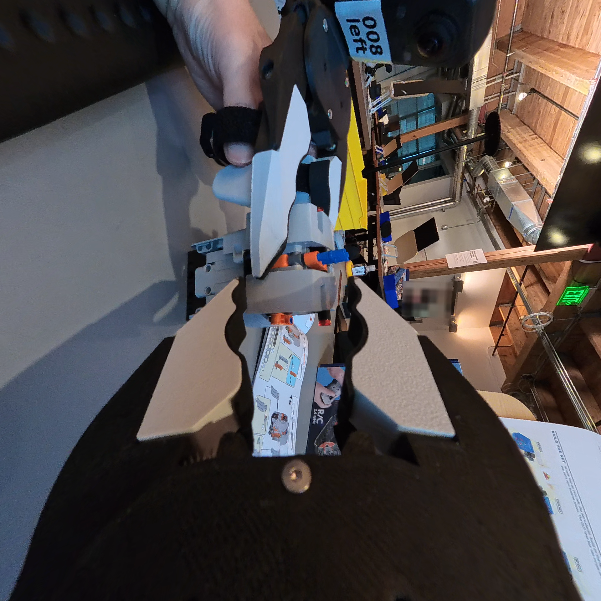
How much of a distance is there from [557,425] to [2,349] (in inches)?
25.73

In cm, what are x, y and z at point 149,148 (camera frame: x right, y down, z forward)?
(-10.9, -11.0, 18.2)

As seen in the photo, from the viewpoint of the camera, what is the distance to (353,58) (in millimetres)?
175

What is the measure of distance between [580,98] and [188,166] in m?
5.647

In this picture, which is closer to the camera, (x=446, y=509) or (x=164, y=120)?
(x=446, y=509)

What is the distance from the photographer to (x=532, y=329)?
4055 millimetres

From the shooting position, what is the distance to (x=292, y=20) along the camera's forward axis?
0.420 feet

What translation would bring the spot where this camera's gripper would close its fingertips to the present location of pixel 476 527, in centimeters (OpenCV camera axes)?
(3.2, 5.2, -11.0)

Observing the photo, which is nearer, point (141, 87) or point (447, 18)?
point (447, 18)

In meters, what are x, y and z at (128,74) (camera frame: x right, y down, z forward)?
(-0.107, -0.140, 0.157)

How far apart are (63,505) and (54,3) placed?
203mm

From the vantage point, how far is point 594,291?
320.2cm

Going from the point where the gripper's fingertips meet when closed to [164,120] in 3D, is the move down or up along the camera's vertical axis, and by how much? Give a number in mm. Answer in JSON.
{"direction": "up", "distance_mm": 127}

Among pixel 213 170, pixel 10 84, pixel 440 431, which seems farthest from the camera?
pixel 213 170

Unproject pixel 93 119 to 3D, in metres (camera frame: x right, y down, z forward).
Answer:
(-0.122, -0.107, 0.149)

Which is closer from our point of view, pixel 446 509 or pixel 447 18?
pixel 446 509

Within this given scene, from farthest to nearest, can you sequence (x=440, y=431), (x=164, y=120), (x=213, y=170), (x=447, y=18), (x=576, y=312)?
(x=576, y=312) → (x=213, y=170) → (x=164, y=120) → (x=447, y=18) → (x=440, y=431)

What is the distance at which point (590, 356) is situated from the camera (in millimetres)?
3744

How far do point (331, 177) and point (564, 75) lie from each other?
5295 mm

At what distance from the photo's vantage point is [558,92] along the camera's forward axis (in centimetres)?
378.6

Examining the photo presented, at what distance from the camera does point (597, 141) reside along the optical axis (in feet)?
7.281

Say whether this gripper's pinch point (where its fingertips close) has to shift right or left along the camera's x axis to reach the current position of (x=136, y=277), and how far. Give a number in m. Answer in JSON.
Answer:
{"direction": "left", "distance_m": 0.104}

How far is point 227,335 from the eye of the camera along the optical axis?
0.093m

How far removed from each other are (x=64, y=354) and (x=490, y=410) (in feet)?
0.577

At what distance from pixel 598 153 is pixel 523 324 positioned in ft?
9.164

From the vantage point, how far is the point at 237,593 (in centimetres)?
3.7

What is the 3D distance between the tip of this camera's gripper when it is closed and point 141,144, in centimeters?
14.7
